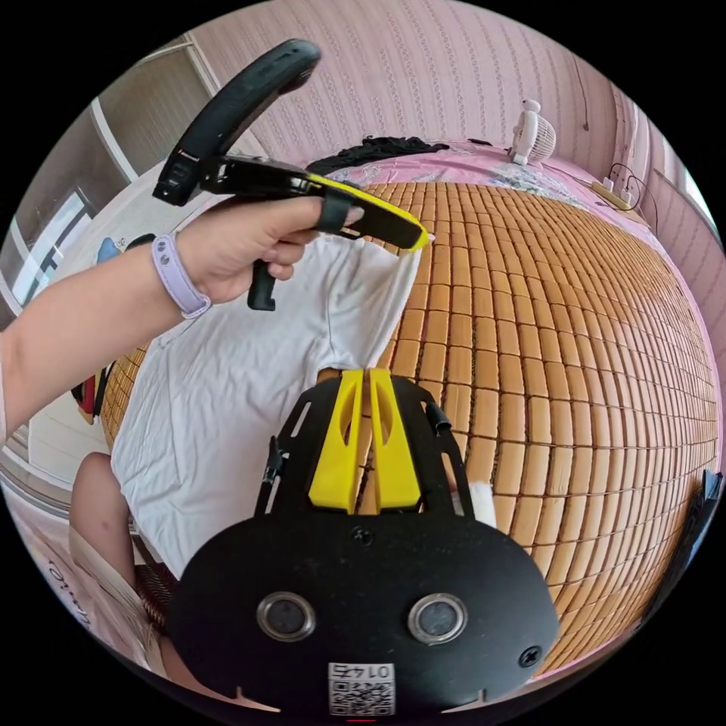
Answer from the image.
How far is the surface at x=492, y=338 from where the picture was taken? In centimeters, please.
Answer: About 19.2 cm
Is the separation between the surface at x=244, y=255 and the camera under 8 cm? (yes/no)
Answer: No
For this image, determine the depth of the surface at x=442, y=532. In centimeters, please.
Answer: About 4.3 cm
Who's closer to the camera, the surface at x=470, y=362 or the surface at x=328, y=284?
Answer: The surface at x=470, y=362
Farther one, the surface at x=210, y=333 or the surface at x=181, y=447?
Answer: The surface at x=210, y=333
